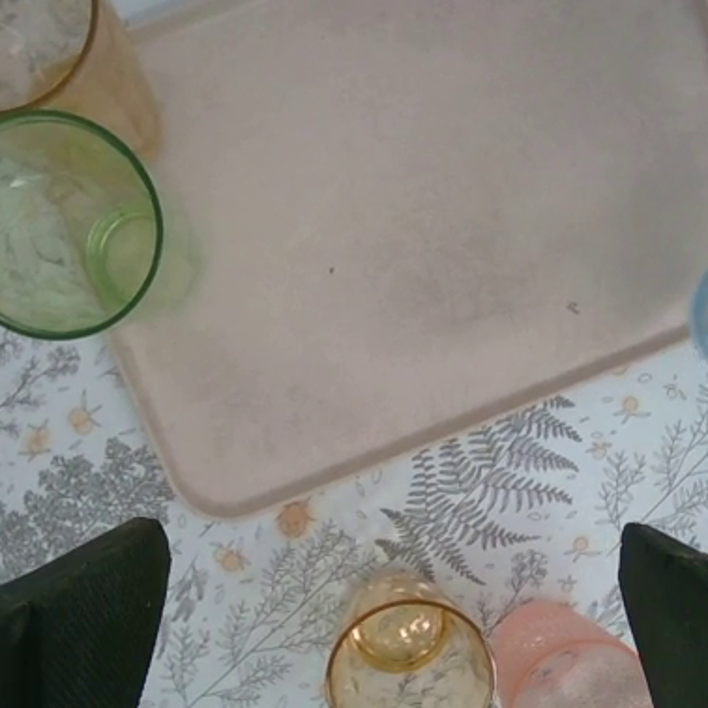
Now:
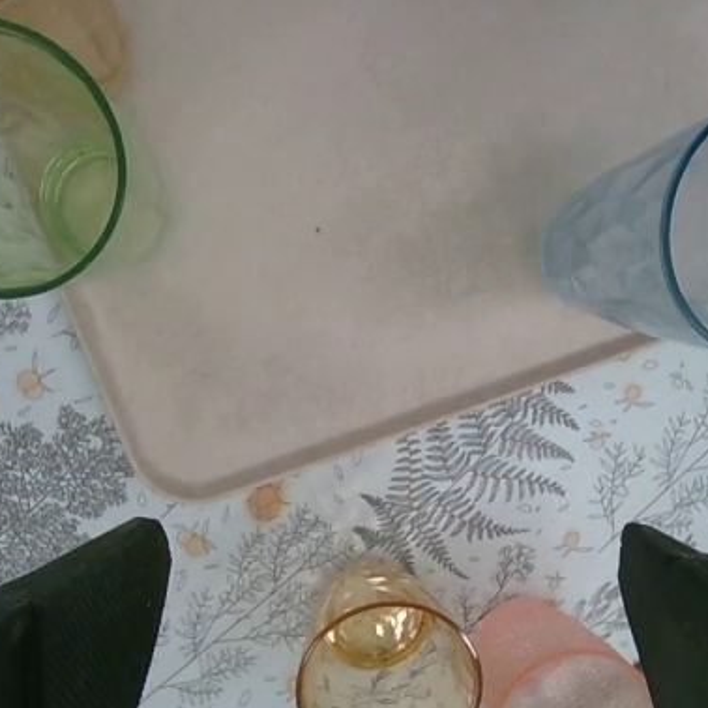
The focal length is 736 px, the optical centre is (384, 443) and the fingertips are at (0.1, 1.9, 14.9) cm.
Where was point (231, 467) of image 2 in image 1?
[260, 487]
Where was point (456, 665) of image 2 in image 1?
[475, 666]
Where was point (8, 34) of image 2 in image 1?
[61, 122]
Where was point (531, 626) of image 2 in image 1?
[543, 625]
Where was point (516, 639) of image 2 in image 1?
[528, 636]
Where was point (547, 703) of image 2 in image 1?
[565, 700]
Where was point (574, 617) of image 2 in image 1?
[587, 617]
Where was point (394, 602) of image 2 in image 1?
[409, 600]
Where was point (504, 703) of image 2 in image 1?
[518, 695]
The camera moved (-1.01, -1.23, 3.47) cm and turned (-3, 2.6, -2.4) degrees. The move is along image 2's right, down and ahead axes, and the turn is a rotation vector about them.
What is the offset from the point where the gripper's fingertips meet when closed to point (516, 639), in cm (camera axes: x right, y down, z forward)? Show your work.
Match in image 1: (528, 636)
Lens distortion: small
Without the rotation = (528, 636) rotated by (3, -2.6, 2.4) degrees = (485, 599)
Shift in y = 599 - 639 = -40 px
Pixels from centre = 599 - 443 = 156 px
Depth = (focal length · move down - pixels from centre · move ahead) / shift = (736 · (-1.23) - 156 · 3.47) / (-40) = (-905.28 - 541.32) / (-40) = -1446.6 / (-40) = 36.2 cm
Right of the camera = (x - centre x) · depth / focal length = (516 - 384) · 36.2 / 736 = 6.5 cm
Down from the camera = (y - centre y) · depth / focal length = (639 - 443) · 36.2 / 736 = 9.6 cm
From the fingertips = (right, down, depth) - fingertips = (6.5, 9.6, 36.2) - (0.1, 1.9, 14.9) = (6.4, 7.7, 21.3) cm
Is that point where the fingertips would close? no
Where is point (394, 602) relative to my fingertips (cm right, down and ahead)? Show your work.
Match in image 1: (409, 600)
Lens distortion: small
Without the rotation = (409, 600) rotated by (3, -2.6, 2.4) degrees = (370, 560)
Shift in y = 560 - 602 = -42 px
Pixels from centre = 560 - 443 = 117 px
Depth = (focal length · move down - pixels from centre · move ahead) / shift = (736 · (-1.23) - 117 · 3.47) / (-42) = (-905.28 - 405.99) / (-42) = -1311.27 / (-42) = 31.2 cm
Right of the camera = (x - centre x) · depth / focal length = (394 - 384) · 31.2 / 736 = 0.4 cm
Down from the camera = (y - centre y) · depth / focal length = (602 - 443) · 31.2 / 736 = 6.7 cm
From the fingertips = (right, down, depth) - fingertips = (0.4, 6.7, 31.2) - (0.1, 1.9, 14.9) = (0.3, 4.8, 16.3) cm
Is that point where the fingertips would close? no
